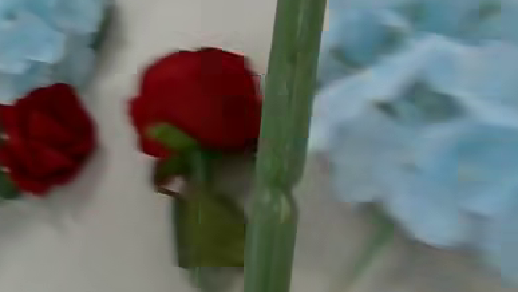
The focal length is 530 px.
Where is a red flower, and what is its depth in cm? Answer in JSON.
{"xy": [44, 138], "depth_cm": 39.5}
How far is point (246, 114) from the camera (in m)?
0.308
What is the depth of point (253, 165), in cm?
33.4
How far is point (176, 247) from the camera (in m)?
0.322
